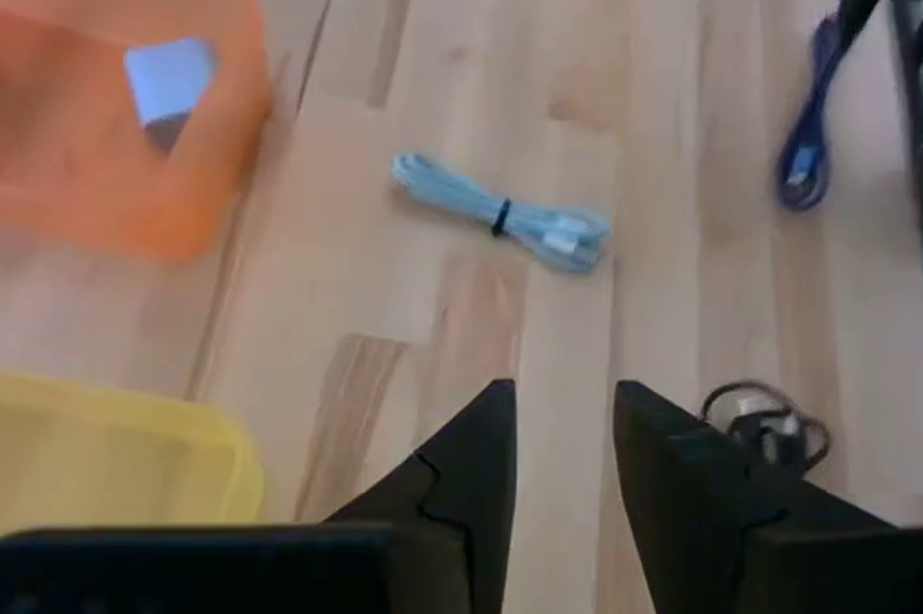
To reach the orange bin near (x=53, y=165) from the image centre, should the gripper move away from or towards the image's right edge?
Away from.
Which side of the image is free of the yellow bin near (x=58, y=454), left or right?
Right.
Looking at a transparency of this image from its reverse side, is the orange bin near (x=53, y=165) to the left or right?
Right.
